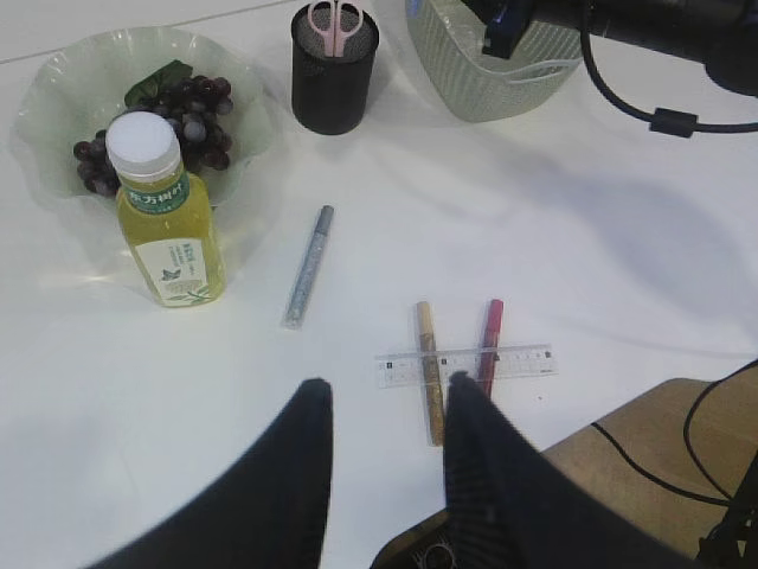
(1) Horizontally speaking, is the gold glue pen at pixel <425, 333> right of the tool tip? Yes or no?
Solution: Yes
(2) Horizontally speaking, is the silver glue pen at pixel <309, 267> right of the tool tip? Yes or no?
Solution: No
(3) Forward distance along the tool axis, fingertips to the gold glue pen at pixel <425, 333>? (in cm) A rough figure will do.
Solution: Approx. 37 centimetres
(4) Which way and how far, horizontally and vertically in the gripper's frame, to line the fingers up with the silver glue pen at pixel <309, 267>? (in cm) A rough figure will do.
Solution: Left by 7 centimetres, down by 12 centimetres
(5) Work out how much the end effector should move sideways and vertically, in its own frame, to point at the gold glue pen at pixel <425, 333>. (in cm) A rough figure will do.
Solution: Right by 4 centimetres, down by 18 centimetres
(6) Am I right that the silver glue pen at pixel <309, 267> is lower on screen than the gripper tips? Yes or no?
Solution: No
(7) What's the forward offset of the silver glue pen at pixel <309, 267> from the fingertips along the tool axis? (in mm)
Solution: Approx. 402 millimetres
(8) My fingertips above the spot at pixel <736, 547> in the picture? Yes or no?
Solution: Yes
